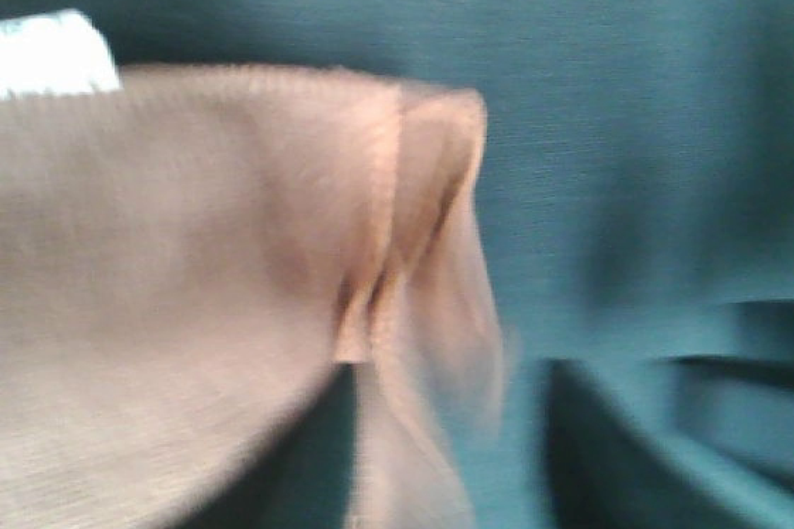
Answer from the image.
For alignment with the tag located at (54, 54), how should the TCP move sideways and vertically in the tool frame? Use centimeters. Return JSON. Positive means right and down.
=> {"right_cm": -8.2, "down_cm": -5.4}
How far is it, along the gripper's heading, from the fingertips to the tag located at (54, 54)? Use centimeters. Return JSON.
=> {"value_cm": 5.1}
